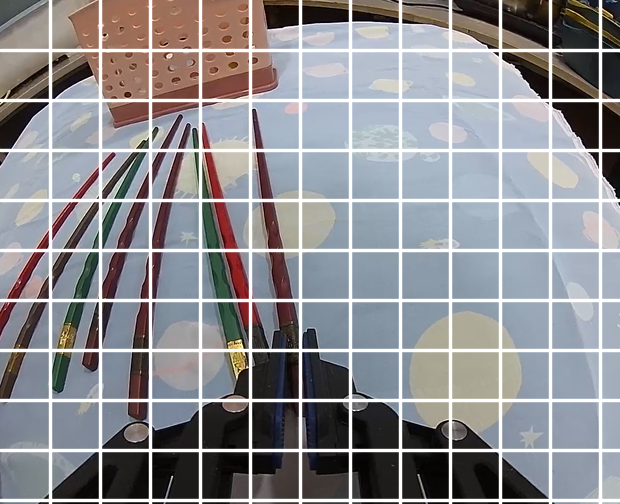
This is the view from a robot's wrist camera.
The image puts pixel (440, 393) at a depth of 112 millimetres.
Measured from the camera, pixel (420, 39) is 349 millimetres away.
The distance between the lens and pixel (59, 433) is 104 millimetres.
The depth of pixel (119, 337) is 139 millimetres.
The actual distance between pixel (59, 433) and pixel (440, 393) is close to 184 millimetres.
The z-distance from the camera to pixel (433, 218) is 167 millimetres.
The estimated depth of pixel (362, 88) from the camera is 269 millimetres.
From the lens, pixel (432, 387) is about 114 millimetres away.
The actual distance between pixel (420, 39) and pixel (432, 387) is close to 432 millimetres.
